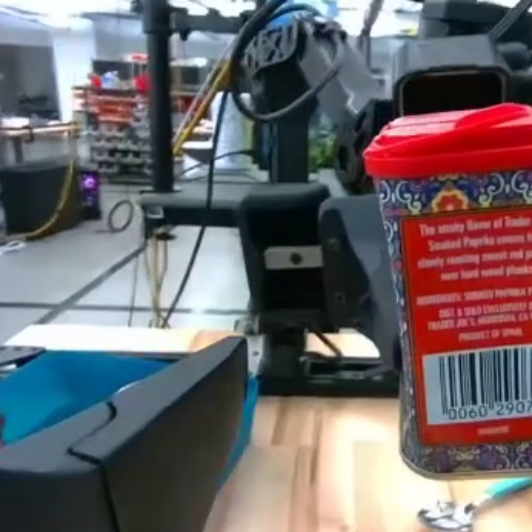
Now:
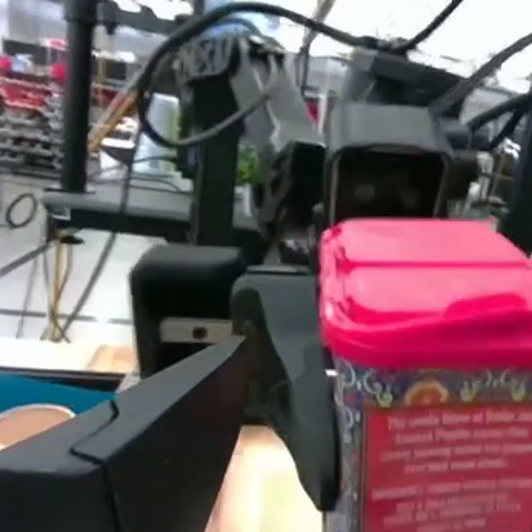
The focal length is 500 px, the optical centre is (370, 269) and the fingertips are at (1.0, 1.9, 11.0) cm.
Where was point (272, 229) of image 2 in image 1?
[356, 188]
